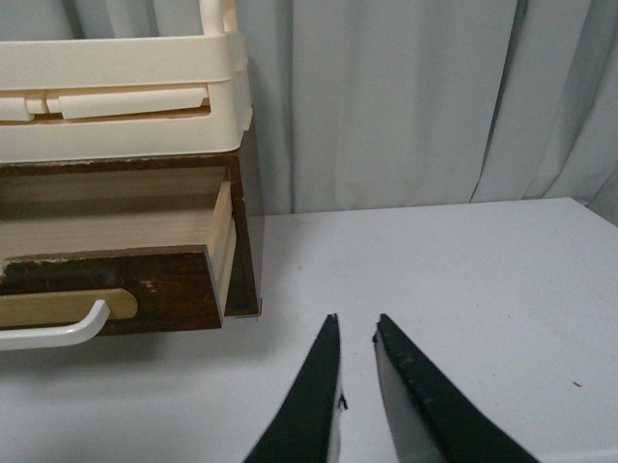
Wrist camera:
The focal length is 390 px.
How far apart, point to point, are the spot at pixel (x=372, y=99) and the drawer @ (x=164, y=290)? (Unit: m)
approx. 0.45 m
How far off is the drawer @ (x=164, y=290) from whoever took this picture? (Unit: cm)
approx. 29 cm
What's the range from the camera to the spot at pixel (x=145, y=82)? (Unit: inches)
approx. 14 in
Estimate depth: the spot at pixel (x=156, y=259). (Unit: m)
approx. 0.27 m
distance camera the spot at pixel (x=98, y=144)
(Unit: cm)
approx. 37 cm
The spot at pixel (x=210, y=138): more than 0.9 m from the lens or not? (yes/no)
no
